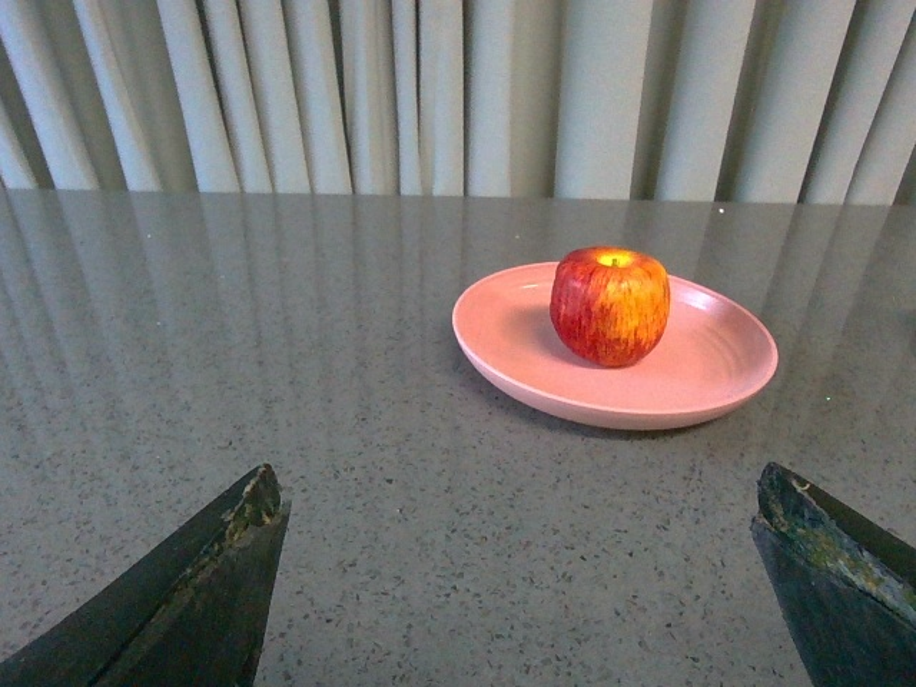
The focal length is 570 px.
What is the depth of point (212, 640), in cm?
7.7
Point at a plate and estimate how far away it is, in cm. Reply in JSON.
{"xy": [713, 358], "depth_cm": 35.6}
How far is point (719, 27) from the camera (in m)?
0.61
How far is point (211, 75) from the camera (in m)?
0.65
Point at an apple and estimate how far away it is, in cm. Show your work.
Position in the image: (611, 292)
Edges: (551, 293), (667, 318)
Size in the image = sqrt((667 - 551)^2 + (318 - 293)^2) = 119 px
True size ≈ 6.9 cm
Distance from the camera = focal length * true size / size in the image = 570 * 6.9 / 119 = 33.1 cm
